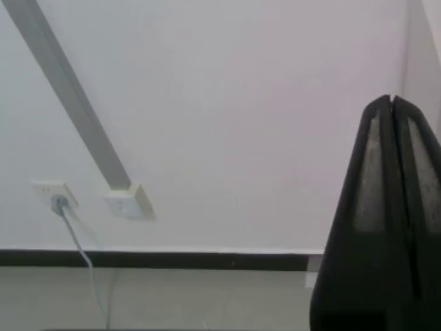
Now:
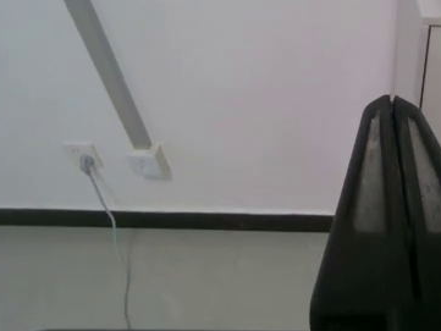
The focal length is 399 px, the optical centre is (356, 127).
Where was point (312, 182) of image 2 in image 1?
[308, 222]
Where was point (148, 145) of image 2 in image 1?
[127, 185]
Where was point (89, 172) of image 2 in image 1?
[62, 213]
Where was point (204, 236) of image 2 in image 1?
[191, 277]
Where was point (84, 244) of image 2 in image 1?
[60, 287]
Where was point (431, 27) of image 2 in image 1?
out of view
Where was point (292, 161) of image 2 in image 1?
[287, 201]
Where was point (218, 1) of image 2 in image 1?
[198, 31]
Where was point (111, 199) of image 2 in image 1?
[87, 239]
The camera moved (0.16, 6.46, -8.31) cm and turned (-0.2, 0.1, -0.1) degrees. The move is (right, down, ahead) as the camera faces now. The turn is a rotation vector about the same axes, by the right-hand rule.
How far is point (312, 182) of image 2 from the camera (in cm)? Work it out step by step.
Same point in image 1: (308, 222)
Lens distortion: small
With the camera's turn undone = (308, 222) rotated by (0.2, -0.1, 0.1) degrees = (307, 220)
Parallax in y = 220 - 182 = 38 px
Pixels from centre = 220 - 127 = 93 px
Depth = (focal length × move down - pixels from centre × move ahead) / parallax = (399 × 6.46 - 93 × (-8.31)) / 38 = (2577.54 - (-772.83)) / 38 = 3350.37 / 38 = 88.2 cm
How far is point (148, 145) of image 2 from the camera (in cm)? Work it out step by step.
Same point in image 1: (127, 185)
Lens distortion: small
With the camera's turn undone = (127, 185) rotated by (0.2, -0.1, 0.1) degrees = (126, 183)
Parallax in y = 183 - 145 = 38 px
Pixels from centre = 183 - 127 = 56 px
Depth = (focal length × move down - pixels from centre × move ahead) / parallax = (399 × 6.46 - 56 × (-8.31)) / 38 = (2577.54 - (-465.36)) / 38 = 3042.9 / 38 = 80.1 cm
